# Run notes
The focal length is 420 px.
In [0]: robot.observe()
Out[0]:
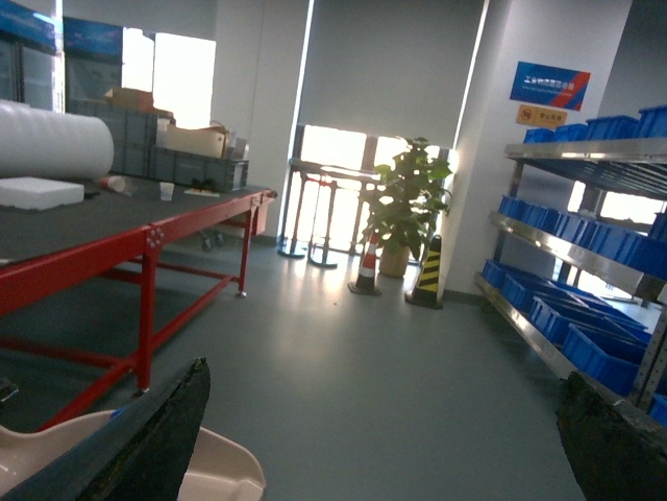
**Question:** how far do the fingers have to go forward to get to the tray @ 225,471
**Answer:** Roughly 6.0 inches.

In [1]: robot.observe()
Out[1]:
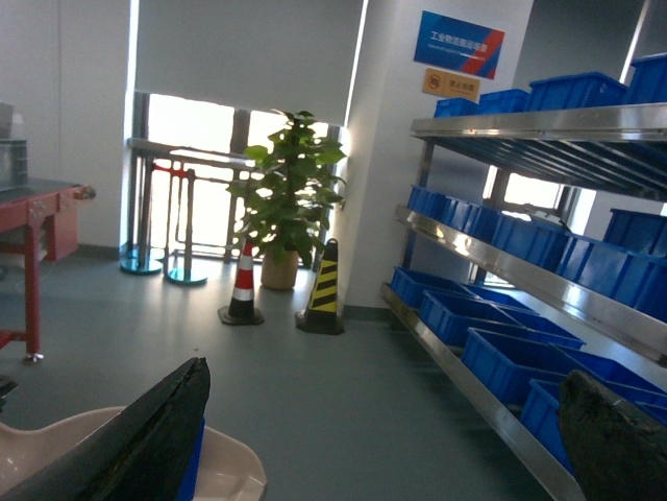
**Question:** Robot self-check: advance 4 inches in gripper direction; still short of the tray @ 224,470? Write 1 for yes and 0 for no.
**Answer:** 1

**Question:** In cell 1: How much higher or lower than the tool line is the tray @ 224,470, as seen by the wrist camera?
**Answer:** Target offset 10.9 inches down.

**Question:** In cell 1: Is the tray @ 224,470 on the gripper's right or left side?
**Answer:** Left, no doubt.

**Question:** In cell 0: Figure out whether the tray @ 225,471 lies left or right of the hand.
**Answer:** I'd say left.

